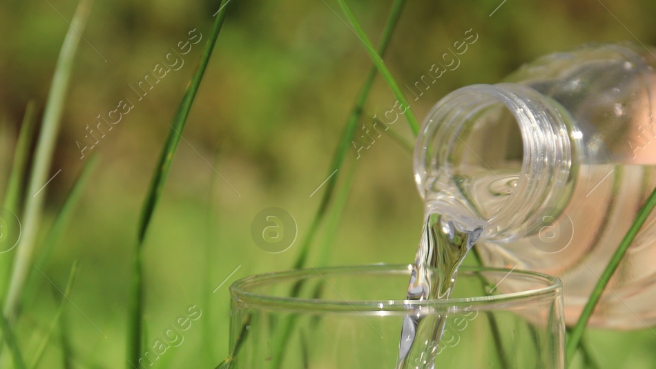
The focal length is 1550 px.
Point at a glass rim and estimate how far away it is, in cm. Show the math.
Pixel: (282, 276)
Edge pixels: (233, 289), (561, 287)
Span in pixels = √((561 - 233)² + (289 - 287)²) = 328 px
Actual span ≈ 6.4 cm
Depth = focal length · actual span / span in pixels = 1550 · 6.4 / 328 = 30.2 cm
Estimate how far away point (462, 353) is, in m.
0.29
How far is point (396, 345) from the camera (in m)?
0.29
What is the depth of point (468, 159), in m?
0.36
